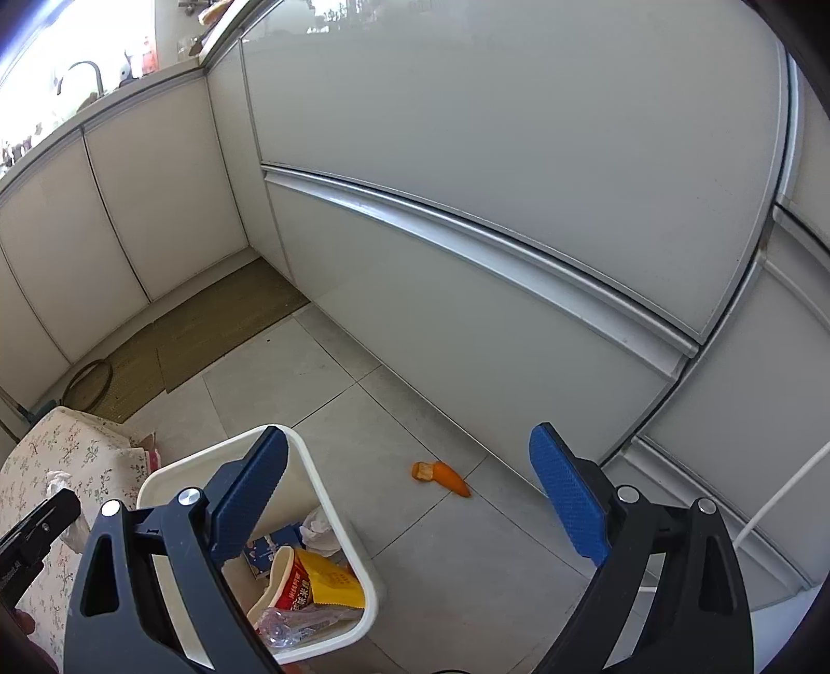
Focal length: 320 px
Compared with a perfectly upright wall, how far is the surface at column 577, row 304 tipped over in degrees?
21
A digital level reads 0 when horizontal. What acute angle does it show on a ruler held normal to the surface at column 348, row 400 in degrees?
90
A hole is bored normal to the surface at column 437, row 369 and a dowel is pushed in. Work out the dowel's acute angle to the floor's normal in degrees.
89
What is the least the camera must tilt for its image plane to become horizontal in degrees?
44
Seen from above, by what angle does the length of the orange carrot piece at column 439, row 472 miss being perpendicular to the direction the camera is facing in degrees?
24
